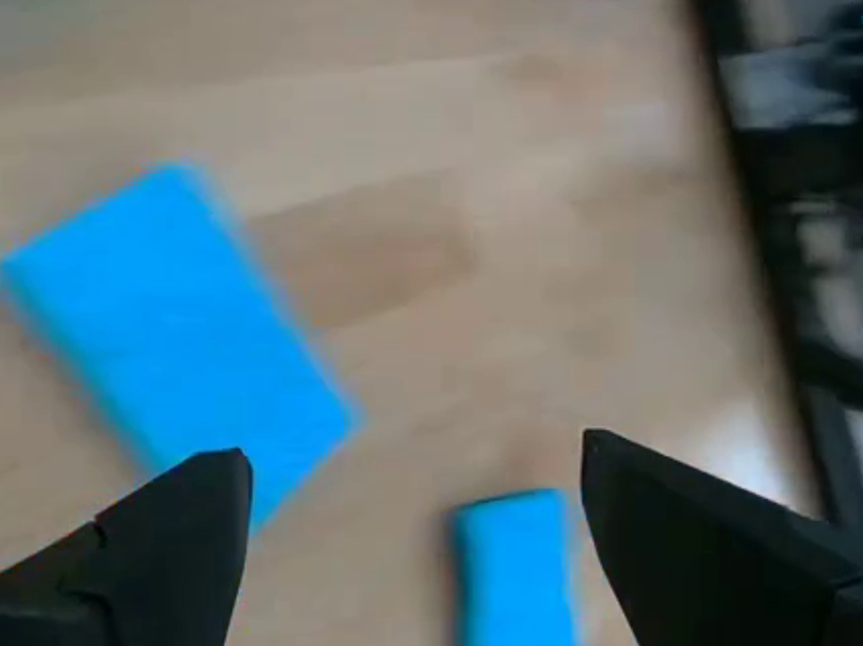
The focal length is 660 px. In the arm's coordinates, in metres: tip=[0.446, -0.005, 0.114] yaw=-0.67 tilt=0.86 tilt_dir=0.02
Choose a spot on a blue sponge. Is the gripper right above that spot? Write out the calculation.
Blue sponge: at (134, 285)
Where the gripper would land: (154, 452)
Error right in the picture ≈ -0.008 m
Error up in the picture ≈ 0.046 m
Picture right, in the arm's axes = (cos(yaw), sin(yaw)) = (cos(-0.67), sin(-0.67)) = (0.784, -0.621)
Picture up, in the arm's axes = (-sin(yaw), cos(yaw)) = (0.621, 0.784)
Move = error right * picture right + error up * picture up = -0.008 * (0.784, -0.621) + 0.046 * (0.621, 0.784) = (0.022, 0.041) m
New position = tip + move = (0.446, -0.005) + (0.022, 0.041) = (0.468, 0.036) m
Distance to move = sqrt(0.022^2 + 0.041^2) = 0.047 m
Lined up (within 0.02 m)? 0.047 >= 0.02, so no
